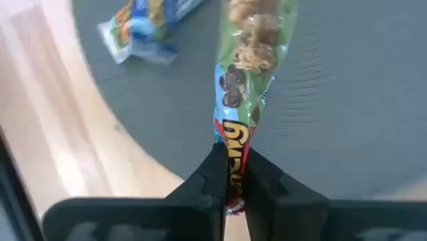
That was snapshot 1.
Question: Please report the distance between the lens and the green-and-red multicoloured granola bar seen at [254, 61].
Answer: The camera is 8.5 cm from the green-and-red multicoloured granola bar seen at [254, 61].

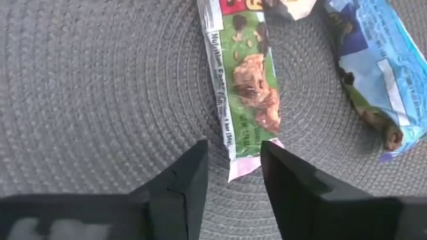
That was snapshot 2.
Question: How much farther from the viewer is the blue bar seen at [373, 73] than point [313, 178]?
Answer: 5.8 cm behind.

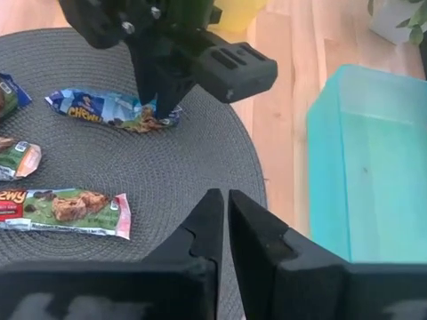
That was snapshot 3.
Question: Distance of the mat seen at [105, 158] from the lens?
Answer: It's 26.9 cm away.

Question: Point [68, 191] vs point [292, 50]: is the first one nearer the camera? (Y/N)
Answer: Y.

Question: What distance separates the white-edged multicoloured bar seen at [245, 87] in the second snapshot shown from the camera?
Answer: Roughly 10.9 cm from the viewpoint.

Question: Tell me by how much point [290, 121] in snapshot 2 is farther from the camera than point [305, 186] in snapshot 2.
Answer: About 7.6 cm further away.

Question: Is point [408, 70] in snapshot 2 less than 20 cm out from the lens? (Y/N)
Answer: Y.

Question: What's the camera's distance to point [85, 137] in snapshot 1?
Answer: Looks like 20.1 cm.

